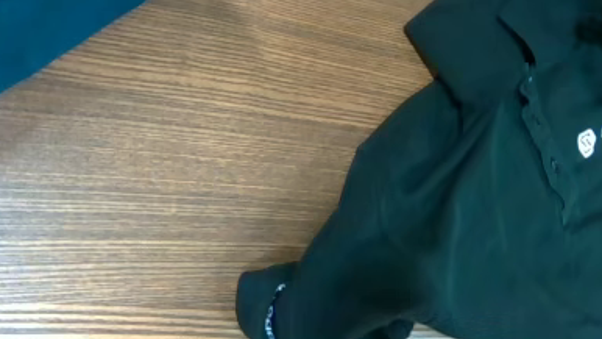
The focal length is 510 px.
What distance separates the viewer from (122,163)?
0.28 metres

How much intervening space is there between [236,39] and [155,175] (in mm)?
95

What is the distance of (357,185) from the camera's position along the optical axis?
1.090 feet

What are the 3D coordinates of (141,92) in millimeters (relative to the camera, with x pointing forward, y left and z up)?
(287, 89, 42)

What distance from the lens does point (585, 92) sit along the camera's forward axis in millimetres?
402

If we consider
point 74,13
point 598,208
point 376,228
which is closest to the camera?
point 74,13

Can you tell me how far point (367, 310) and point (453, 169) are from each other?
0.390ft

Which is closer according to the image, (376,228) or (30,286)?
(30,286)

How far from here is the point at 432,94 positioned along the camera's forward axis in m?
0.36

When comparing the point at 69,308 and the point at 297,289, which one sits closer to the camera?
the point at 69,308

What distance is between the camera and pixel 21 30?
0.21 metres

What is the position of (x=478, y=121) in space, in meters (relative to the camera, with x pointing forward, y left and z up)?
(0.363, -0.127, 0.035)

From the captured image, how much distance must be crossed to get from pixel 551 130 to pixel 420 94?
0.381 feet

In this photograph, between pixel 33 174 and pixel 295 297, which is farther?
pixel 295 297

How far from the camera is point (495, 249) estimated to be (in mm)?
366

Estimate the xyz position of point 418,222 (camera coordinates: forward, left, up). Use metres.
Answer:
(0.336, -0.079, -0.036)

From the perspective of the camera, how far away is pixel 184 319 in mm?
290

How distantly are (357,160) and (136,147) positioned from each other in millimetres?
140

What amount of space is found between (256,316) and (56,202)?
0.409ft

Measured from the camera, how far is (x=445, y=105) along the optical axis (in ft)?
1.18

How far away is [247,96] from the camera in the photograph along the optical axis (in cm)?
31.1

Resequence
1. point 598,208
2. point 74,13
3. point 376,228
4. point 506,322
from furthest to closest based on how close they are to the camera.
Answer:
point 598,208
point 506,322
point 376,228
point 74,13

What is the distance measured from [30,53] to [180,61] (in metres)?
0.09
